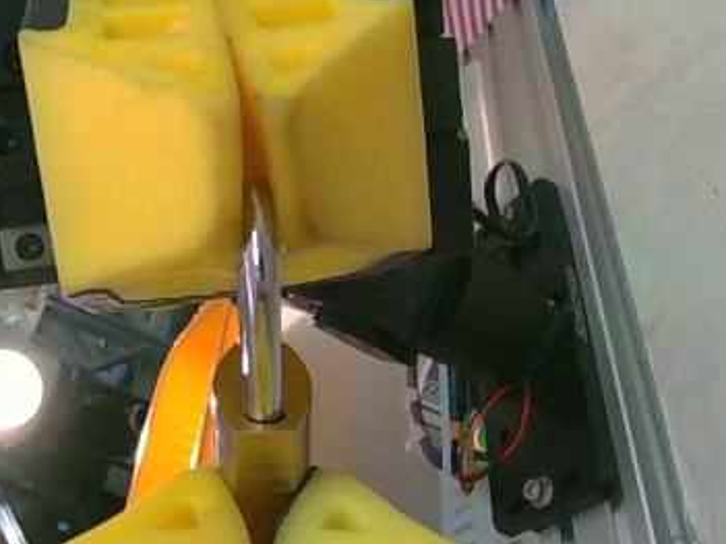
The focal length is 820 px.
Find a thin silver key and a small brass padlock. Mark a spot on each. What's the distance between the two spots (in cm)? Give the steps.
Thin silver key: at (253, 284), depth ≈ 8.2 cm
Small brass padlock: at (267, 420), depth ≈ 8.6 cm
Gap across the image ≈ 1.5 cm
Depth gap = 8.6 - 8.2 = 0.4 cm
Total distance = √(gap across the image² + depth gap²) = √(1.5² + 0.4²) = 1.6 cm
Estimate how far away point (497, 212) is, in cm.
48.4
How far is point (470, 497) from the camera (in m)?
0.426
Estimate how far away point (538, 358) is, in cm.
39.8
